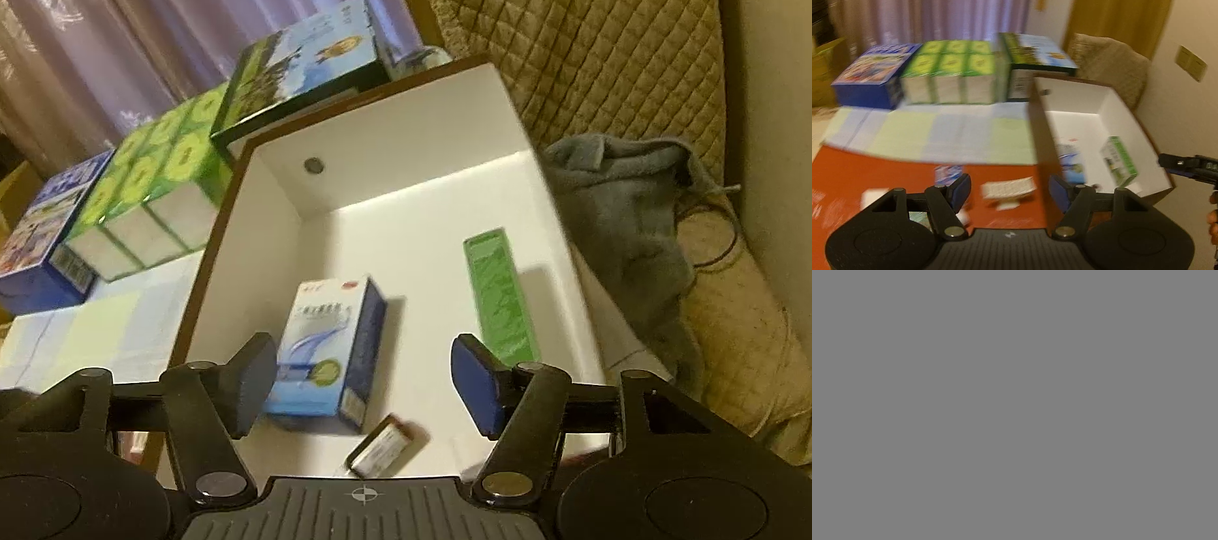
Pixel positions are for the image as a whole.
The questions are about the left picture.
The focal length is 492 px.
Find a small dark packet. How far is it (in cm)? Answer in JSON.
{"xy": [385, 448], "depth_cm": 29.0}
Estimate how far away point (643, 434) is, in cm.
6.3
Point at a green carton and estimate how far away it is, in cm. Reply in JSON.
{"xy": [499, 292], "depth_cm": 29.6}
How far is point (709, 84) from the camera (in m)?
0.56
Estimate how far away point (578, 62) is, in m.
0.59
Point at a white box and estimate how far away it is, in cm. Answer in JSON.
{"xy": [261, 232], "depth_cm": 43.9}
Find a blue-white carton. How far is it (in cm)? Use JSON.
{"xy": [328, 353], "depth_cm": 34.0}
